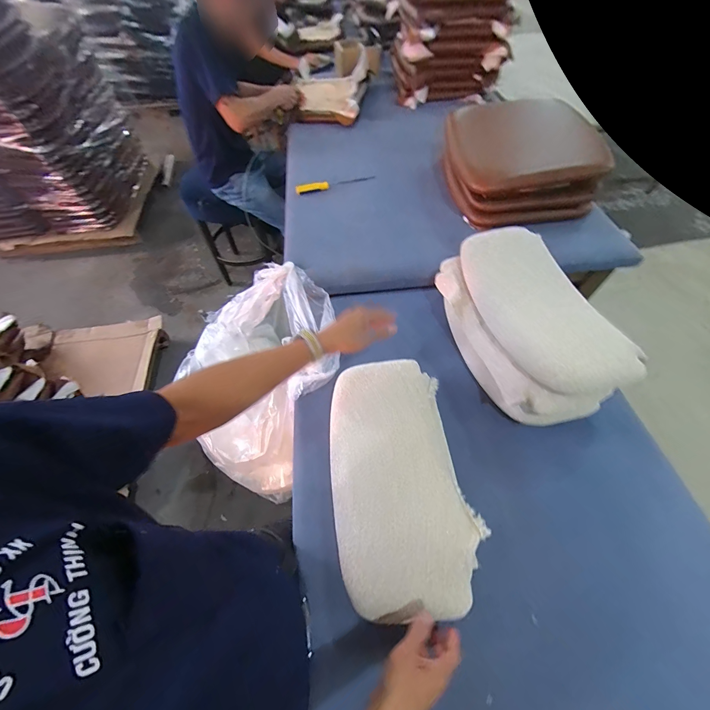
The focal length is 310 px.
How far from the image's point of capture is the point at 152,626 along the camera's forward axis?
20.0cm

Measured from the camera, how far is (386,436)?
60.6cm

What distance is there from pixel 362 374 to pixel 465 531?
345 millimetres

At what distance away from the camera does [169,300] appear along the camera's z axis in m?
2.05

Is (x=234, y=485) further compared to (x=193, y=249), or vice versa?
(x=193, y=249)

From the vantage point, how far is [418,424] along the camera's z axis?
0.62 meters

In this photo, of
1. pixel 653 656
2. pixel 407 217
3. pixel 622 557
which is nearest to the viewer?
pixel 653 656

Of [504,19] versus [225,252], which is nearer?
[504,19]

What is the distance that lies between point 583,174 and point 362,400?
0.90 metres

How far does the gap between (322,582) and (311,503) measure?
12.9 centimetres

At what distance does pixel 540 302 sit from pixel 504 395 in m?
0.20

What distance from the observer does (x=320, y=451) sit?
64.9cm

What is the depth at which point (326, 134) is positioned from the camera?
1.27 m

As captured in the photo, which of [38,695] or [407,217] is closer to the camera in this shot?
[38,695]

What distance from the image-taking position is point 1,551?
16.3cm

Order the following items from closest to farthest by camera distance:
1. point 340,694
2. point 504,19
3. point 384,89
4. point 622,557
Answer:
point 340,694 < point 622,557 < point 504,19 < point 384,89

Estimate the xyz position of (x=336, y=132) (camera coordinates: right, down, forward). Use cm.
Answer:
(-7.7, -93.0, 128.8)

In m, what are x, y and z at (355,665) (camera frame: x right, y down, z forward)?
(0.001, 0.488, 0.485)

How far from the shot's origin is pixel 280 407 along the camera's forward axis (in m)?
0.86

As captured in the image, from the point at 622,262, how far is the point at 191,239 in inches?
105.75

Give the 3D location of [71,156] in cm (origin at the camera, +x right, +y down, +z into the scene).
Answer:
(-177.3, -124.1, 193.2)

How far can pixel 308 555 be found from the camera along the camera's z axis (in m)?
0.57

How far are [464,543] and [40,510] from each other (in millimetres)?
539
